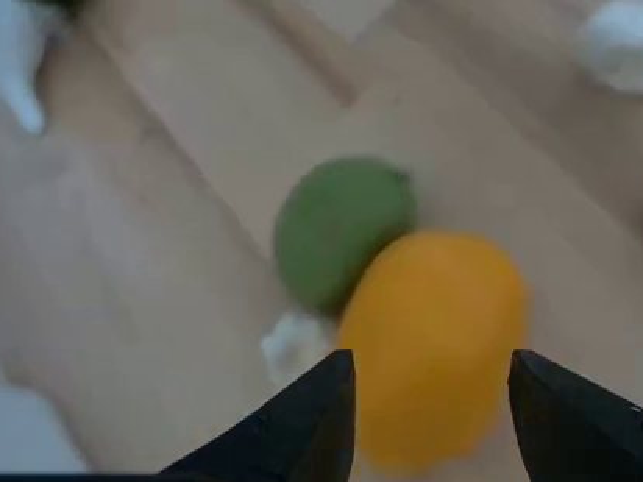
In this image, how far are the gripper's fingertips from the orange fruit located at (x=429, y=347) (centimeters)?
about 3.2cm

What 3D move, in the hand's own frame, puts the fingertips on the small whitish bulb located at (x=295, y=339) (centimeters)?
4.5cm to the left; 2.8cm down; 7.0cm forward

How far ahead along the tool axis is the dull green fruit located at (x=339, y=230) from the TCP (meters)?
about 0.073m

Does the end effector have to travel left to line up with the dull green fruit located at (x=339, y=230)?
yes

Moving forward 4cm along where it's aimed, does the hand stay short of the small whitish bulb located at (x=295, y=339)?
yes

